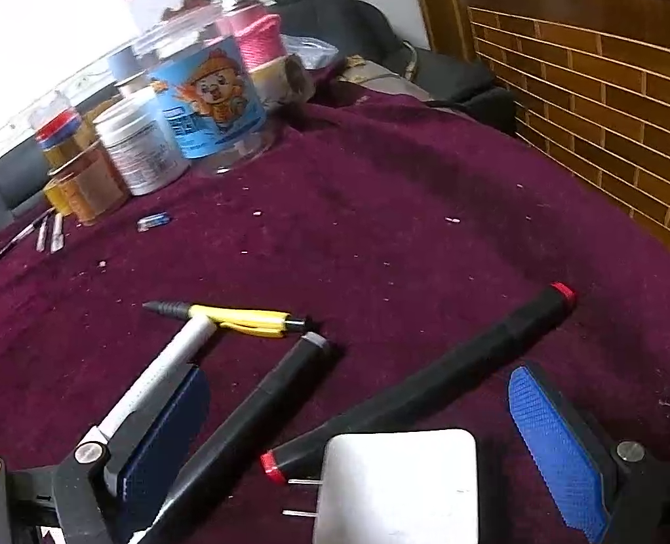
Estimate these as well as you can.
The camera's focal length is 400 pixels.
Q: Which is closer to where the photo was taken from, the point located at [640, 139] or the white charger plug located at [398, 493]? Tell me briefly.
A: The nearer one is the white charger plug.
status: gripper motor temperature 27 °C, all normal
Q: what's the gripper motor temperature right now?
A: 27 °C
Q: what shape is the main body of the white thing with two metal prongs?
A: a square with rounded corners
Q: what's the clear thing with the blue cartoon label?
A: it's a clear plastic jar.
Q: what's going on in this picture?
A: a gripper is over a dark purple cloth with pens, markers and a white plug on it, and some jars and containers sit towards the back.
